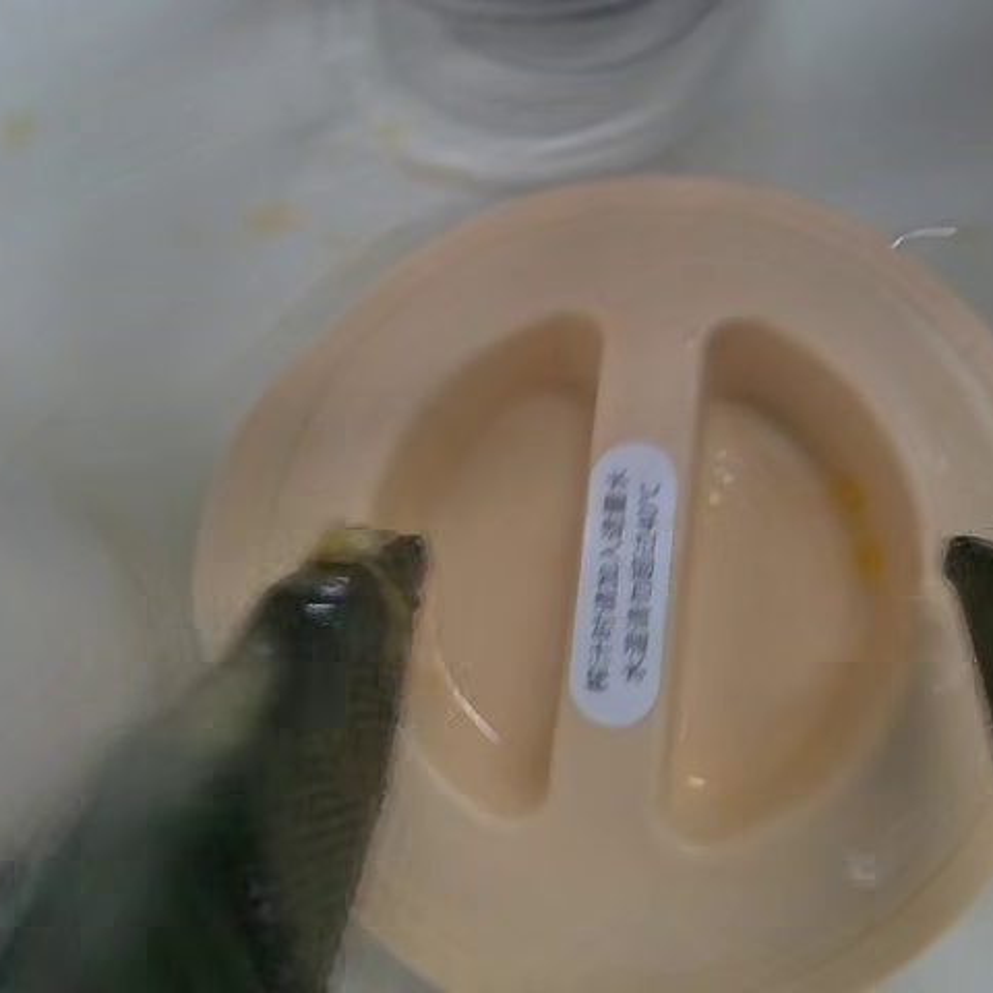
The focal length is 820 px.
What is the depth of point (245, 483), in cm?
12.6
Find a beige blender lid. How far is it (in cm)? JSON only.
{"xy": [652, 580], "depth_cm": 10.8}
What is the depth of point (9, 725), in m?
0.114
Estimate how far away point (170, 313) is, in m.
0.167
